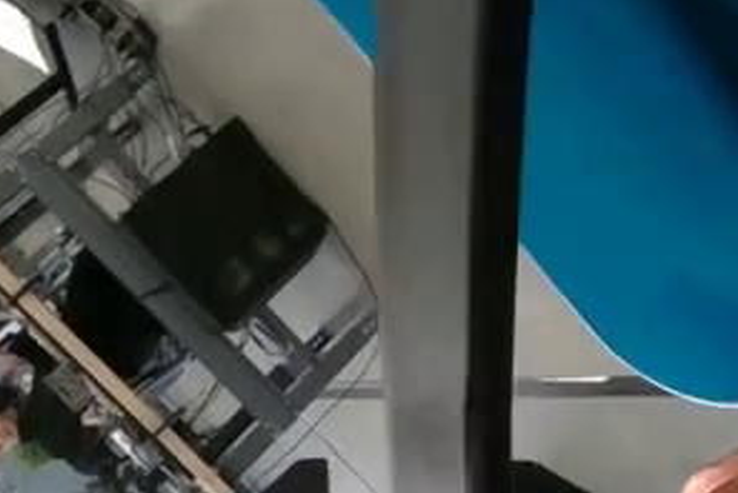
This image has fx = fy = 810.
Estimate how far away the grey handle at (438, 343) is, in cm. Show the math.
Physical size ~ 1.4 cm
Opposite edges: (384, 343), (515, 345)
Size in the image = sqrt((515 - 384)**2 + (345 - 343)**2) = 131 px
Distance from the camera = focal length * physical size / size in the image = 810 * 1.4 / 131 = 8.7 cm
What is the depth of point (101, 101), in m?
2.661
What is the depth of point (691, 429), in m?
1.984
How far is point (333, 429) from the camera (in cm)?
422.8
